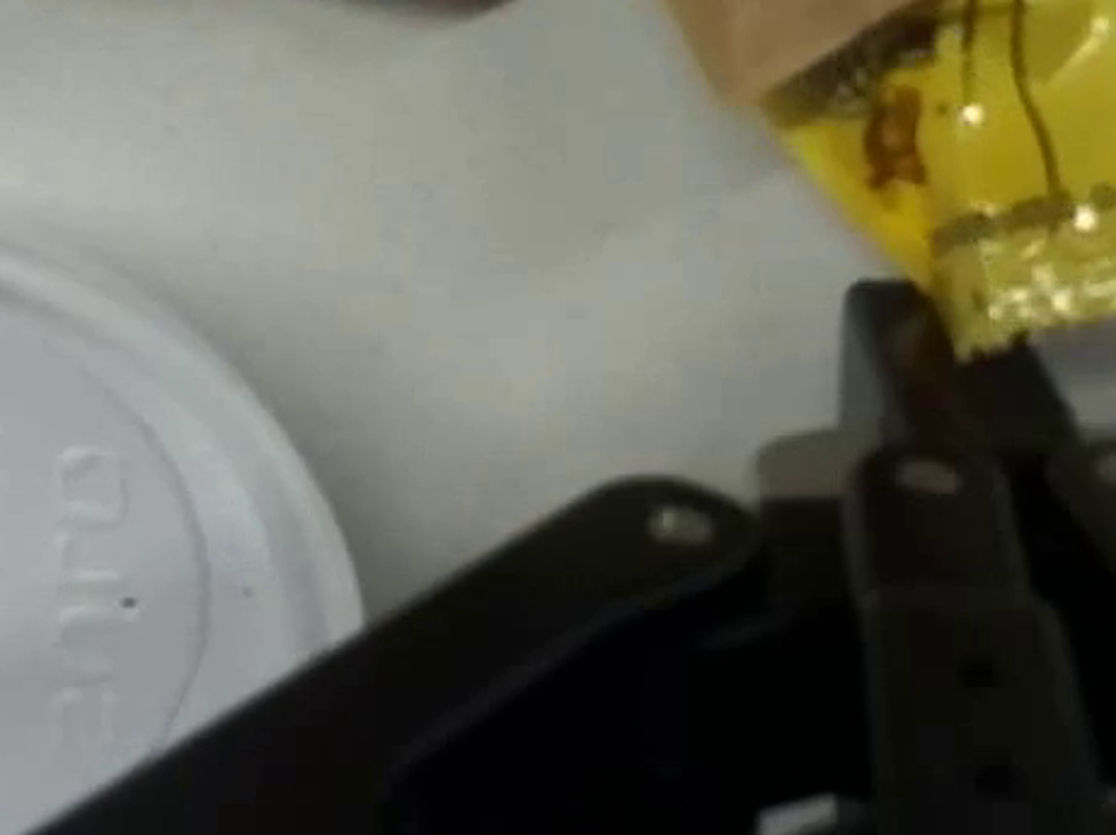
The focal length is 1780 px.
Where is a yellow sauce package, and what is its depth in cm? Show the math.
Pixel: (976, 124)
Opposite edges: (929, 8), (1086, 322)
Size in the image = sqrt((1086 - 929)**2 + (322 - 8)**2) = 351 px
Actual size ~ 3.0 cm
Depth = focal length * actual size / size in the image = 1780 * 3.0 / 351 = 15.2 cm
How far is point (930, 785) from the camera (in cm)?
8.8
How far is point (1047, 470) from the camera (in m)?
0.130
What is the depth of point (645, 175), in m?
0.170
